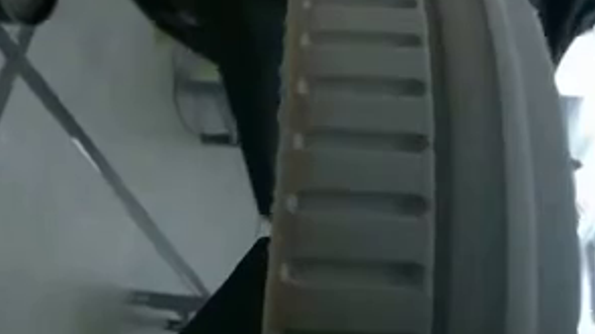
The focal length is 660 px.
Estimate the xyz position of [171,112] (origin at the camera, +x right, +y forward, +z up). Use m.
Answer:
(-0.714, 3.693, 0.310)

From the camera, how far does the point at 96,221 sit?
291.0cm

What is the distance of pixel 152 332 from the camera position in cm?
362.7

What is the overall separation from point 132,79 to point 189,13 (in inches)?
121.07

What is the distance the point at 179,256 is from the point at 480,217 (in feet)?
13.13

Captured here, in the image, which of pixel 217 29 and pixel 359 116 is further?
pixel 217 29

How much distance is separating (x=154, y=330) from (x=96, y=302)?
0.78 metres

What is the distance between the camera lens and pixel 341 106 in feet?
0.22

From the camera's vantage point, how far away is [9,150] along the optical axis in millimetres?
2210

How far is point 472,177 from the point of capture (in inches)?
2.53

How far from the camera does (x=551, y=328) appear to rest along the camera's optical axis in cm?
6.1

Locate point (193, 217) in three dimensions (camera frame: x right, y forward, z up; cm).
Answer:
(-65.5, 412.7, -31.4)

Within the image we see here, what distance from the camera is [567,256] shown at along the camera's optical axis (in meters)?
0.06

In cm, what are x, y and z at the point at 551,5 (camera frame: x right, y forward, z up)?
(6.7, 17.3, 4.3)

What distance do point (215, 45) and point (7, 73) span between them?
2196 millimetres

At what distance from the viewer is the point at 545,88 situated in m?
0.07

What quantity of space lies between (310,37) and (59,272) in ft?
9.05

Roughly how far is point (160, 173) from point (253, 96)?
136.94 inches

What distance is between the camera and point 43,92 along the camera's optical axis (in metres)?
2.39

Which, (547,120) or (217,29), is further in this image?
(217,29)
